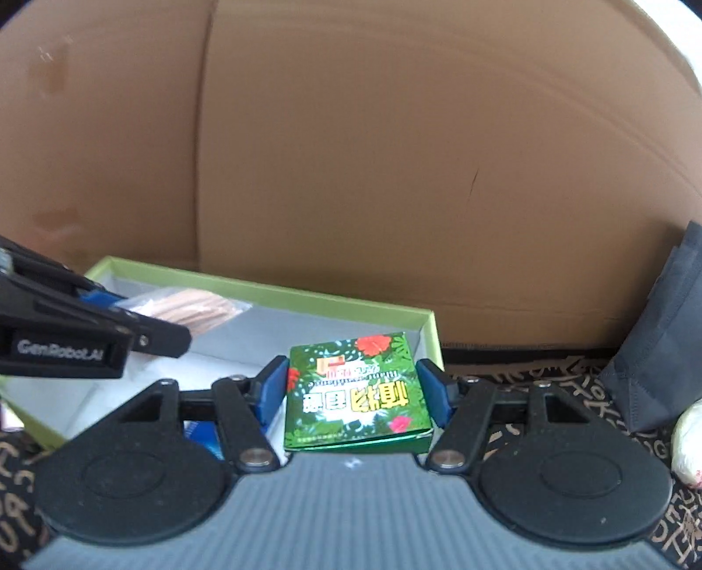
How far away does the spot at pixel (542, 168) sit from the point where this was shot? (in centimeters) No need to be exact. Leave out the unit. 21
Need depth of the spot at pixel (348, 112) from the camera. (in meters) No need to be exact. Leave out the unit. 0.18
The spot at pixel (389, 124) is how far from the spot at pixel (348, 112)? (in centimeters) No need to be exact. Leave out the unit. 3
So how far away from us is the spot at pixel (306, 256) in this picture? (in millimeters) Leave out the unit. 232
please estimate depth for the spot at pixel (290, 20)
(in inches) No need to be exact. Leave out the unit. 6
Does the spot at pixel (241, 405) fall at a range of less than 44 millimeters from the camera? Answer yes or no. no
